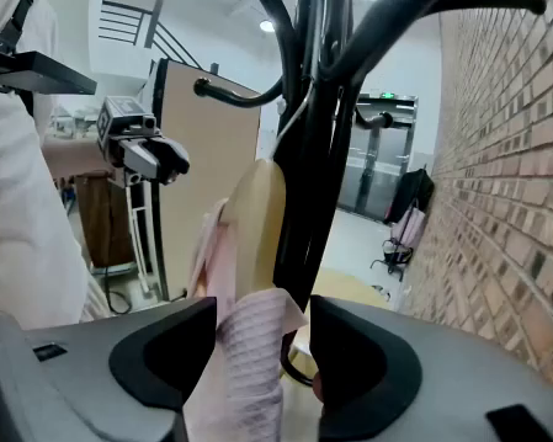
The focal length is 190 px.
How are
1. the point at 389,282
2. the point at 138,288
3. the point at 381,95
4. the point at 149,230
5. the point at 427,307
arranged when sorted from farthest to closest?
1. the point at 381,95
2. the point at 389,282
3. the point at 138,288
4. the point at 149,230
5. the point at 427,307

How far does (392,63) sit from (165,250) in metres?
4.42

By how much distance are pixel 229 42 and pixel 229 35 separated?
158 millimetres

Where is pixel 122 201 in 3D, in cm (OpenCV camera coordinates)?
(-144.5, -16.4, 142.8)

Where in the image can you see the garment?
[243, 383]

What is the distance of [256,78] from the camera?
326.9 cm

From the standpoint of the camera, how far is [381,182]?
3402 mm

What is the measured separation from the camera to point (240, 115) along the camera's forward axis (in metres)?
1.33

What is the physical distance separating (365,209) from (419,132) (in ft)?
6.01

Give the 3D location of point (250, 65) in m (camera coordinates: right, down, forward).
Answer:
(-0.496, -3.183, 3.075)

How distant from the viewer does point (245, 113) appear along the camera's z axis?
53.34 inches

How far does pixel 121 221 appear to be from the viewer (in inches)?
58.91

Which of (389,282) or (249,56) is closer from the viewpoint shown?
(389,282)

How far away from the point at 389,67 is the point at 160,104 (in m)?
3.79

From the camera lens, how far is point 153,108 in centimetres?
86.2

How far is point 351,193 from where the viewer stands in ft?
12.69

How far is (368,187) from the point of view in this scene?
11.789ft
